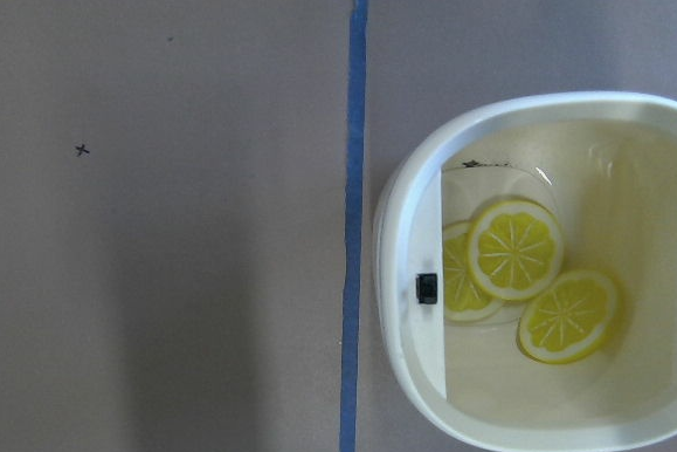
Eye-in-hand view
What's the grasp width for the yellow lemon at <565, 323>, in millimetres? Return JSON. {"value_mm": 59}
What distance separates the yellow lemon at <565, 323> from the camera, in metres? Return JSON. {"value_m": 0.302}
